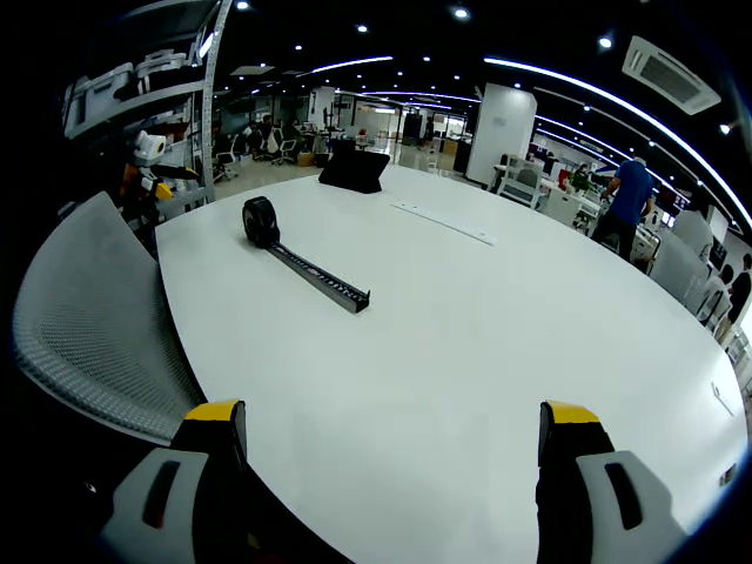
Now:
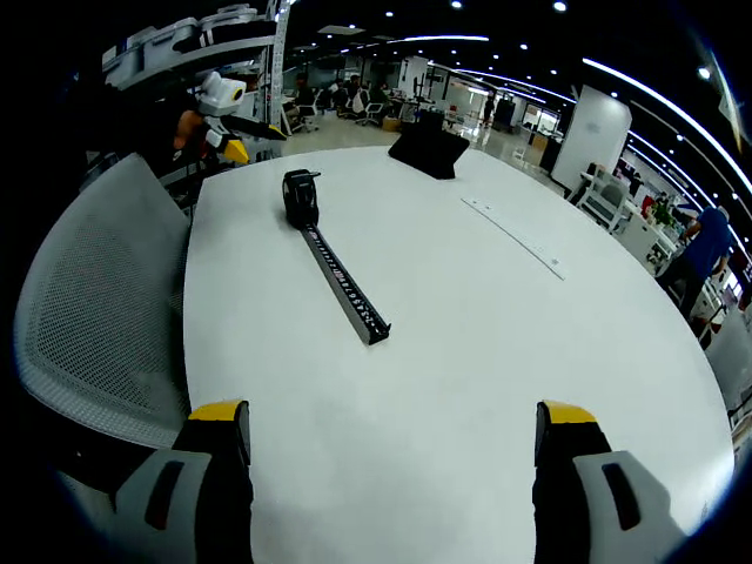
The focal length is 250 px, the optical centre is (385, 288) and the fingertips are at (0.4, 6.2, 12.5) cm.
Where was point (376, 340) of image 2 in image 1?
[361, 308]
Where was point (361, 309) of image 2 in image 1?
[341, 289]
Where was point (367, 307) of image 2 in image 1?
[345, 287]
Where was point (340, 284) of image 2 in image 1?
[317, 278]
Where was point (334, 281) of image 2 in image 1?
[311, 277]
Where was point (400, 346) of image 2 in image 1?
[380, 311]
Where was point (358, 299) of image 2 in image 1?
[336, 283]
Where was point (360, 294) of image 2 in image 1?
[336, 280]
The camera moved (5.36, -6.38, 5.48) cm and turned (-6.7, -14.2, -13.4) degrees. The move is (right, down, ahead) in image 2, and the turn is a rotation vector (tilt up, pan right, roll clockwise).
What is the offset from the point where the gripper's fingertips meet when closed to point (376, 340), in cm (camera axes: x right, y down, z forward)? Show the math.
Same point in image 1: (361, 308)
Lens distortion: small
Corrected for the turn = (361, 308) rotated by (6.7, 14.2, 13.4) degrees = (422, 280)
Parallax in y = 280 - 340 = -60 px
Pixels from centre = 280 - 288 = -8 px
Depth = (focal length × move down - pixels from centre × move ahead) / parallax = (250 × (-6.38) - (-8) × 5.48) / (-60) = (-1595 - (-43.84)) / (-60) = -1551.16 / (-60) = 25.9 cm
Right of the camera = (x - centre x) × depth / focal length = (376 - 385) × 25.9 / 250 = -0.9 cm
Down from the camera = (y - centre y) × depth / focal length = (340 - 288) × 25.9 / 250 = 5.4 cm
From the fingertips = (right, down, depth) - fingertips = (-0.9, 5.4, 25.9) - (0.4, 6.2, 12.5) = (-1.3, -0.8, 13.4) cm
Would closing now pinch that exact spot? no
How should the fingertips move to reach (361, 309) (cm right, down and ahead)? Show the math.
Same point in image 1: (341, 289)
Lens distortion: small
Corrected for the turn = (341, 289) rotated by (6.7, 14.2, 13.4) degrees = (407, 257)
Parallax in y = 257 - 309 = -52 px
Pixels from centre = 257 - 288 = -31 px
Depth = (focal length × move down - pixels from centre × move ahead) / parallax = (250 × (-6.38) - (-31) × 5.48) / (-52) = (-1595 - (-169.88)) / (-52) = -1425.12 / (-52) = 27.4 cm
Right of the camera = (x - centre x) × depth / focal length = (361 - 385) × 27.4 / 250 = -2.6 cm
Down from the camera = (y - centre y) × depth / focal length = (309 - 288) × 27.4 / 250 = 2.3 cm
From the fingertips = (right, down, depth) - fingertips = (-2.6, 2.3, 27.4) - (0.4, 6.2, 12.5) = (-3.0, -3.9, 14.9) cm
Would closing now pinch that exact spot? no
